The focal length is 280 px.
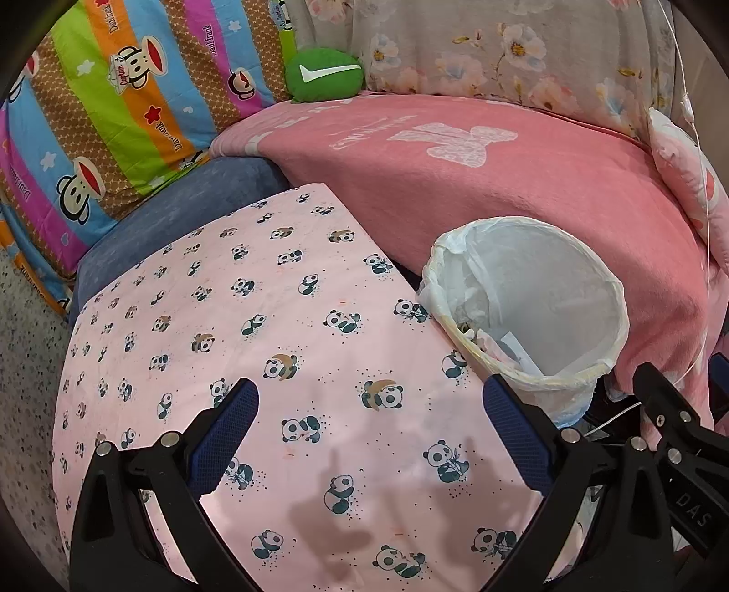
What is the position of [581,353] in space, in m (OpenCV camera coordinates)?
(0.299, 0.077, 0.312)

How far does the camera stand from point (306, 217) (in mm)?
421

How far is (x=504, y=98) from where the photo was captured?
72.3 cm

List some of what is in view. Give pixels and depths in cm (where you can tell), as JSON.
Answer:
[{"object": "striped monkey-print cover", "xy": [113, 100]}, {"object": "green cushion", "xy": [323, 75], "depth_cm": 91.5}, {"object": "pink panda tablecloth", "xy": [236, 318], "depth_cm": 30.2}]

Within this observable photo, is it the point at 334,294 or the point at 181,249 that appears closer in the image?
the point at 334,294

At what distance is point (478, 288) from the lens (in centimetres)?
39.9

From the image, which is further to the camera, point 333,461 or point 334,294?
point 334,294

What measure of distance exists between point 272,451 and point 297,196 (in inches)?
16.71

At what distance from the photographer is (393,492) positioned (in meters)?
0.172

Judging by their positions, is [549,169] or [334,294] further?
[549,169]

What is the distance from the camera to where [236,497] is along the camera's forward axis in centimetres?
17.2

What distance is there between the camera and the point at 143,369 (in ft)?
0.873

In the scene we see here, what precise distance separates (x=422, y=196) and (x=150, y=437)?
1.715ft

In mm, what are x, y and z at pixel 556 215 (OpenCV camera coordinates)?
(258, -116, 317)

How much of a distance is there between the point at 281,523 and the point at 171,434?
162 millimetres

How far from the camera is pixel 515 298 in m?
0.425

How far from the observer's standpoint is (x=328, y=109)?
791mm

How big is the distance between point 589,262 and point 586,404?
0.180m
